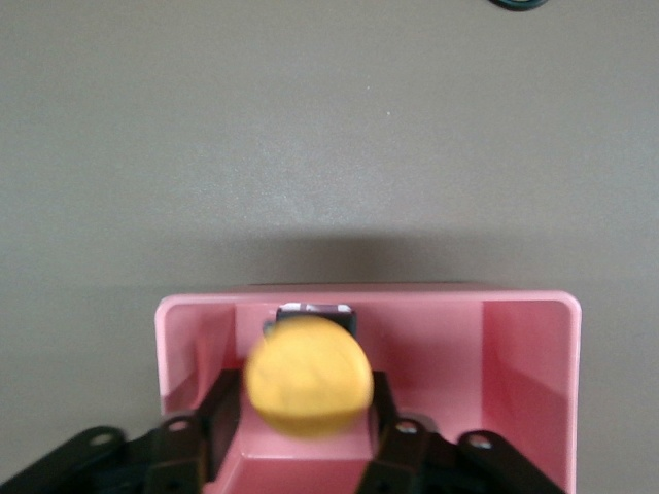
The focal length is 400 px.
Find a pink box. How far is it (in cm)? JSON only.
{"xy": [515, 350], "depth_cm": 17.4}
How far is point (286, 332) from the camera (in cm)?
12.9
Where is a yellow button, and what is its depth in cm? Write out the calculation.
Position in the image: (309, 376)
Edges: (264, 334), (352, 422)
Apparent size = sqrt((352 - 264)**2 + (422 - 334)**2) = 124 px
True size ~ 4.1 cm
Distance = focal length * true size / apparent size = 400 * 4.1 / 124 = 13.2 cm
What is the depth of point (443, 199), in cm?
20.0
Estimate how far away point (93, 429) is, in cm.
11.1
